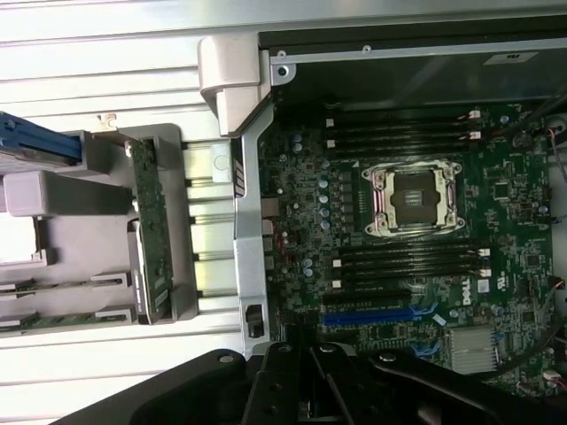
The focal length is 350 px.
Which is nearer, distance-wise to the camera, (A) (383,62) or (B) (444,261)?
(A) (383,62)

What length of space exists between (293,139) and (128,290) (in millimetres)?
230

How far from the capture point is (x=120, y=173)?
361 millimetres

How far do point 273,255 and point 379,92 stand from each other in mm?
179

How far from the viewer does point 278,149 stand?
0.351m

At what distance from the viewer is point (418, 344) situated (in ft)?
1.170

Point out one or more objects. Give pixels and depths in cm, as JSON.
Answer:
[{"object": "ram", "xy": [67, 285], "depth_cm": 35.5}]

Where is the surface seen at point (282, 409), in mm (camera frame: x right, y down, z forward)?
(0, 42, 75)

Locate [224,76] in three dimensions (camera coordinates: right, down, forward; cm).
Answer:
(-3.3, -8.1, 20.0)

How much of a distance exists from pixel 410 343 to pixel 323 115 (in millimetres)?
248

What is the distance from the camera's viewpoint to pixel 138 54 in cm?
36.4

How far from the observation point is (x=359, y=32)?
0.201m

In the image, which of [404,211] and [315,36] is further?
[404,211]

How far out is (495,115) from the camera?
13.91 inches

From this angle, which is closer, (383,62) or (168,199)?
(383,62)

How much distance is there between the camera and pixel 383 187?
350 millimetres

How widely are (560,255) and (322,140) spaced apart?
27.4 cm

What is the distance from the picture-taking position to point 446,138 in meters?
0.348
